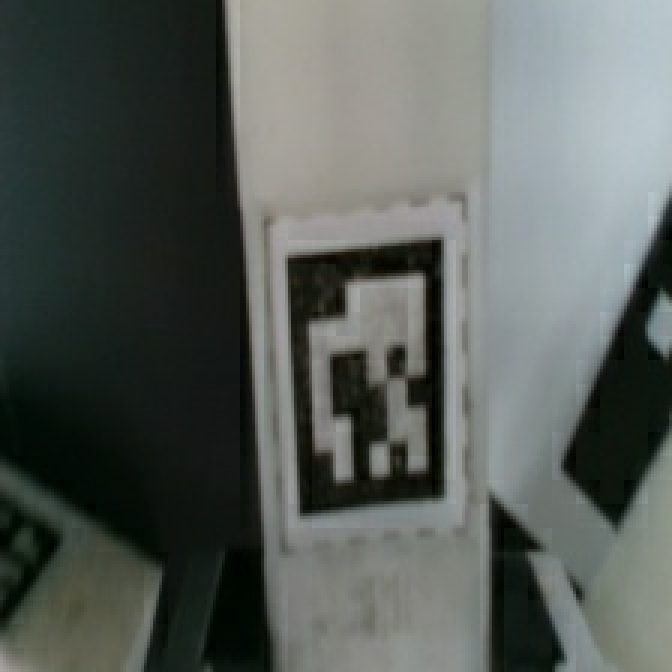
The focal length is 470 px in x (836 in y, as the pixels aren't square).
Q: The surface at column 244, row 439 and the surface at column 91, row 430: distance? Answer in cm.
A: About 3.5 cm.
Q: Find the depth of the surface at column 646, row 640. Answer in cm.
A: 11.6 cm, roughly.
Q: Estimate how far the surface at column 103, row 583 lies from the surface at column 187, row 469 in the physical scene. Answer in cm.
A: roughly 2.2 cm
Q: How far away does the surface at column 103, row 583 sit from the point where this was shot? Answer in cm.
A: About 10.5 cm.
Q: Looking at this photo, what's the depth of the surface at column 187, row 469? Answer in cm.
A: About 11.1 cm.
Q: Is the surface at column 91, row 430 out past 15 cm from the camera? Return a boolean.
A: false
